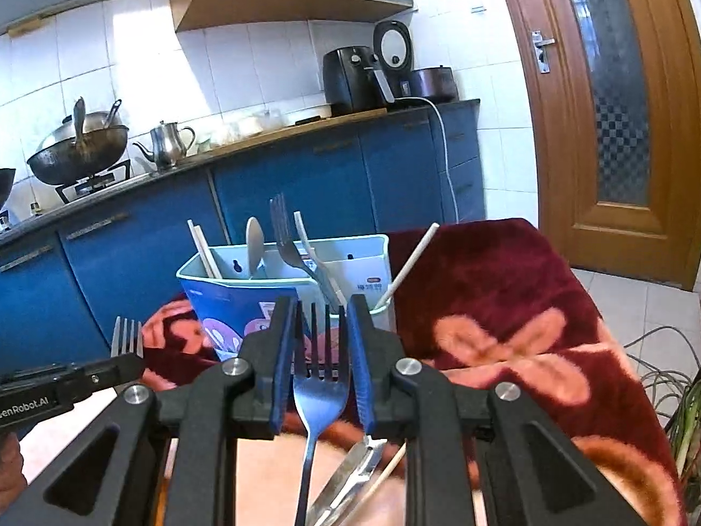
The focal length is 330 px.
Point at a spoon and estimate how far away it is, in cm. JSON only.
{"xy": [254, 243], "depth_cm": 29.3}
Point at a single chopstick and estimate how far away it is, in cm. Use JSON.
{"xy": [412, 259], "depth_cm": 21.7}
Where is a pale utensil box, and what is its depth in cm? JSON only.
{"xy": [361, 261], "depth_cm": 28.7}
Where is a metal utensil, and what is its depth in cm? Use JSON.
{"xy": [350, 477], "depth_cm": 16.8}
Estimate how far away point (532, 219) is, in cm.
131.0
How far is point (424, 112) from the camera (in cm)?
113.6
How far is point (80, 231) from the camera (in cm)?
55.7
